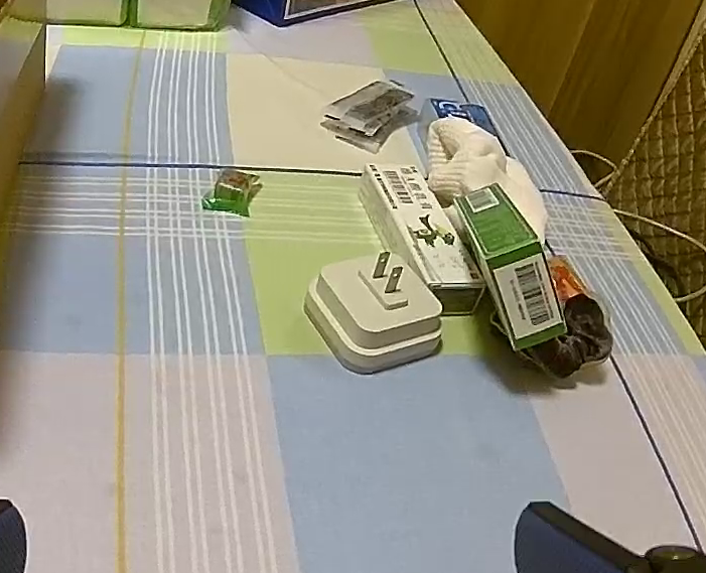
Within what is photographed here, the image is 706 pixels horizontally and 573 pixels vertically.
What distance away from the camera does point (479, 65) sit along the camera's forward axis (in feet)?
2.449

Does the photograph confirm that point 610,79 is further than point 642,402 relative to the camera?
Yes

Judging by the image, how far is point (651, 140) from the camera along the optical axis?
107.7 centimetres

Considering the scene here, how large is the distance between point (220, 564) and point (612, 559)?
23.8 centimetres

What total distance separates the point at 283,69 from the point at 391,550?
0.448m

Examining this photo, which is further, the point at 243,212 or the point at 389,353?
the point at 243,212

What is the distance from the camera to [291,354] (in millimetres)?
403

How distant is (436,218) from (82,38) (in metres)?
0.364

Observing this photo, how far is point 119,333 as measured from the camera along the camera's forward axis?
1.261 feet

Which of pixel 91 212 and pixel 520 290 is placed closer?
pixel 520 290

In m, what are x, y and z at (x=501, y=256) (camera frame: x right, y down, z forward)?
(0.074, -0.015, 0.371)

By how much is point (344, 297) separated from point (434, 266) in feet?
0.228

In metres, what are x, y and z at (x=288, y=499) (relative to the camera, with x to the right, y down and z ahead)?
(-0.029, 0.098, 0.335)

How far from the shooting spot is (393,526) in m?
0.339

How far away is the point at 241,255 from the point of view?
0.454 meters

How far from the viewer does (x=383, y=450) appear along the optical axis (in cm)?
37.0

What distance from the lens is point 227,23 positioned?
2.257 feet

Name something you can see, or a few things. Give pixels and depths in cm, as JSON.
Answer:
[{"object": "white cloth", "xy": [479, 160], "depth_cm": 50.2}, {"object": "green carton", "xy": [510, 256], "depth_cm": 37.1}, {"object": "small green sweet", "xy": [233, 190], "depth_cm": 49.7}, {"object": "white plug adapter", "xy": [374, 311], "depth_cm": 40.2}, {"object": "long white box", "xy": [419, 236], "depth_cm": 46.6}]
